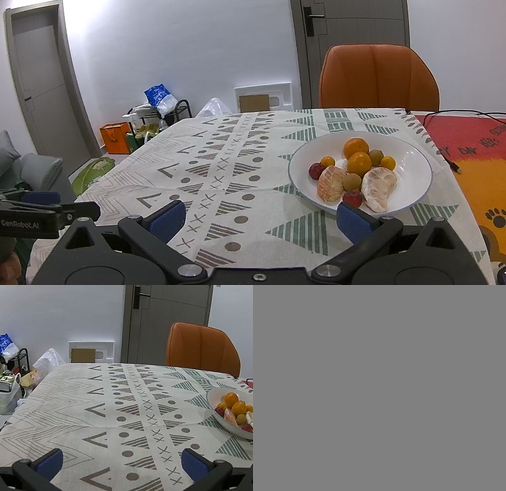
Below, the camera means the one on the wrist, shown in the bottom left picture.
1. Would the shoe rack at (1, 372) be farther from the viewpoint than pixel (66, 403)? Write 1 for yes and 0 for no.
1
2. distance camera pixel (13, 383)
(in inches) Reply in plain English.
Measured from the camera, pixel (13, 383) is 56.5 inches away.
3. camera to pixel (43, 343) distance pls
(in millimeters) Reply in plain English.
Pixel (43, 343) sits 1712 millimeters from the camera.
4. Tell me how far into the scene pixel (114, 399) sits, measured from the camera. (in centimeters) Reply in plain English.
Seen from the camera, pixel (114, 399) lies at a depth of 41.4 centimeters.
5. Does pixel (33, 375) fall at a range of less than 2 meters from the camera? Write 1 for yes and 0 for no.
1
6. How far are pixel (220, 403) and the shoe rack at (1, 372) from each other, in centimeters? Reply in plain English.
A string stretched from pixel (220, 403) to the shoe rack at (1, 372) would measure 189.0 centimeters.
